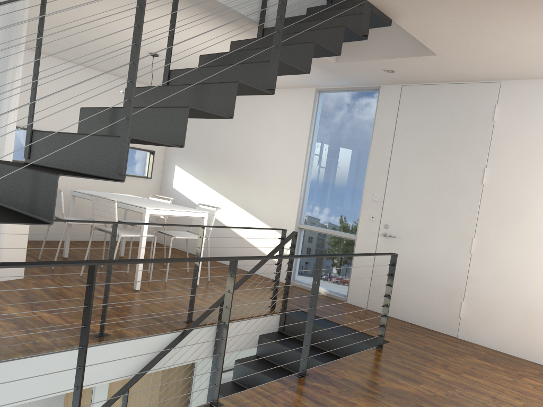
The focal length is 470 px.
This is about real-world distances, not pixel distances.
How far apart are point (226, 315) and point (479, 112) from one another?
301 cm

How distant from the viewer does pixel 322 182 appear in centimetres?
512

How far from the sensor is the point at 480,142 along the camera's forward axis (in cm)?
398

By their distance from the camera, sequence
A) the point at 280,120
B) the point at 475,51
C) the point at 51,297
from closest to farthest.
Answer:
the point at 475,51 → the point at 51,297 → the point at 280,120

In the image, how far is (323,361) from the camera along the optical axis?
348 cm

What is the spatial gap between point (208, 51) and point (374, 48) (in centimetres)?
150

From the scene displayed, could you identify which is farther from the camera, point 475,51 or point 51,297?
point 51,297

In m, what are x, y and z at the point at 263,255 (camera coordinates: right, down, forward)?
(-0.09, 0.46, 5.53)

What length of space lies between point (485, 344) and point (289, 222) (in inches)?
92.2

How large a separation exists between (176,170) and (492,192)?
426 centimetres

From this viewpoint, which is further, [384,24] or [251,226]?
[251,226]

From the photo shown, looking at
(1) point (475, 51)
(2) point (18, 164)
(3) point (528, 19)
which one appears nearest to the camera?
(2) point (18, 164)

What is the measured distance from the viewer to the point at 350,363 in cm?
303

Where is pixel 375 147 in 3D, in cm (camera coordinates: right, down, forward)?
(103, -67, 464)

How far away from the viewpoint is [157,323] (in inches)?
129

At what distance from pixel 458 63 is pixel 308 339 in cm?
243

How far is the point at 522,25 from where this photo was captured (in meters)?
2.75

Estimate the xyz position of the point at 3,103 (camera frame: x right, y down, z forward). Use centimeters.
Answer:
(-161, -68, 283)

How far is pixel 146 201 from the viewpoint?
4.78 metres

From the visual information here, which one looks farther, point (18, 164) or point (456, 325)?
point (456, 325)

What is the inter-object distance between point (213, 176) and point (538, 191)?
380cm

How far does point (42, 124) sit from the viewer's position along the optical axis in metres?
5.57

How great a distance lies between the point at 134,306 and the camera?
360 cm
